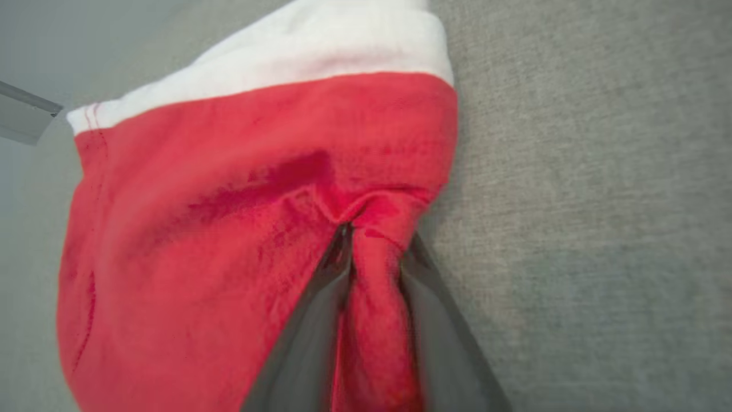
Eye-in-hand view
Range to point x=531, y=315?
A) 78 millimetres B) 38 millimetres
A

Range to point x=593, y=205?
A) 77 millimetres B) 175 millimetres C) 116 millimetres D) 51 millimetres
A

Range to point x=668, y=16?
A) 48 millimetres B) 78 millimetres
B

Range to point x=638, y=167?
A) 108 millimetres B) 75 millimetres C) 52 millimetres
B

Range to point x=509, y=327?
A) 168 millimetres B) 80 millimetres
B

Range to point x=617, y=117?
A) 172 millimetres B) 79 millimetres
B

